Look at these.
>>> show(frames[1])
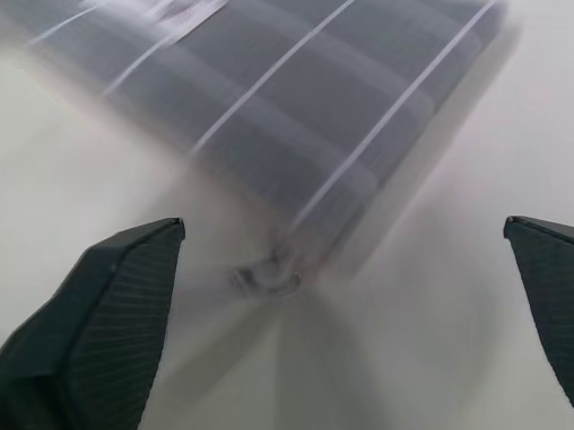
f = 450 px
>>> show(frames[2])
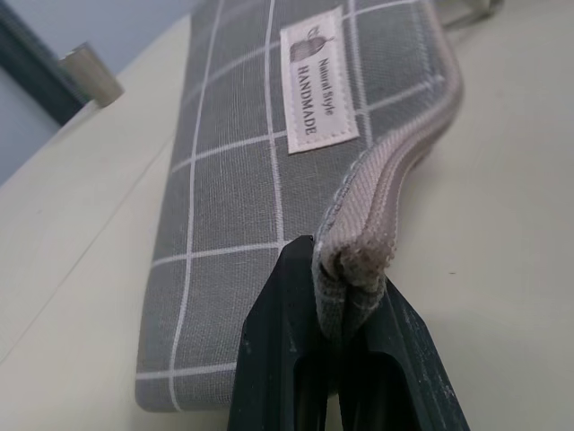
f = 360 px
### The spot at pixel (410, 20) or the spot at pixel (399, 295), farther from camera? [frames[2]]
the spot at pixel (410, 20)

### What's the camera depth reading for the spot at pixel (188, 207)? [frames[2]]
0.135m

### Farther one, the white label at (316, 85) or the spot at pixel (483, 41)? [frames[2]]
the spot at pixel (483, 41)

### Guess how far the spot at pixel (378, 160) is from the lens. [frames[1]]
0.134m

